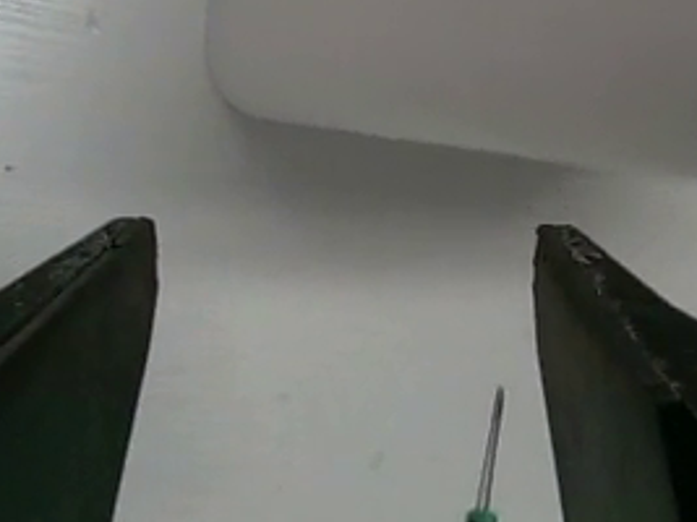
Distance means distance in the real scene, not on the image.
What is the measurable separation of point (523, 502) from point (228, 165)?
0.190 metres

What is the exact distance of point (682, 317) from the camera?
0.105 m

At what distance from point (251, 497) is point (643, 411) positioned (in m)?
0.302

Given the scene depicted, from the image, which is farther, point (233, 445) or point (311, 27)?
point (233, 445)

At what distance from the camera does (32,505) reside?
0.337ft

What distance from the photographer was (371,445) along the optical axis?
393 millimetres

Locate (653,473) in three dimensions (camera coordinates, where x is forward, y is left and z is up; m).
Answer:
(0.083, -0.024, -0.017)

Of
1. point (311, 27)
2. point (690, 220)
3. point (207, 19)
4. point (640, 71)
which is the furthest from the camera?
point (690, 220)

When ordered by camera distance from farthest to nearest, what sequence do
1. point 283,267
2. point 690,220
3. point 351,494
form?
point 690,220 > point 351,494 > point 283,267

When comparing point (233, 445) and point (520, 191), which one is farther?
point (520, 191)

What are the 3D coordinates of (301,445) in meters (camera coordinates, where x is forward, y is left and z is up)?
(0.379, 0.017, -0.065)

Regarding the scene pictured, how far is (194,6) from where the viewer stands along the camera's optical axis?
13.10 inches

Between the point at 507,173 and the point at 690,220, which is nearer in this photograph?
the point at 507,173

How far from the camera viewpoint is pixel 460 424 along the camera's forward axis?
1.345 ft

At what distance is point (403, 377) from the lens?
1.292 ft

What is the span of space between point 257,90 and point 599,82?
0.161 meters

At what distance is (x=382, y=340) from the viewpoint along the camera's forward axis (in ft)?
1.270

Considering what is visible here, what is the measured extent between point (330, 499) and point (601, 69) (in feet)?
0.845

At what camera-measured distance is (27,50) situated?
31.2 centimetres

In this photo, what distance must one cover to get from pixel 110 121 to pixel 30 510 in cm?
24.0

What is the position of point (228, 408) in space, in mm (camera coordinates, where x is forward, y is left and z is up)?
(363, 41, -50)

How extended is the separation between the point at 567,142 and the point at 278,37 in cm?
12.2

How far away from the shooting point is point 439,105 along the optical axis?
0.709ft
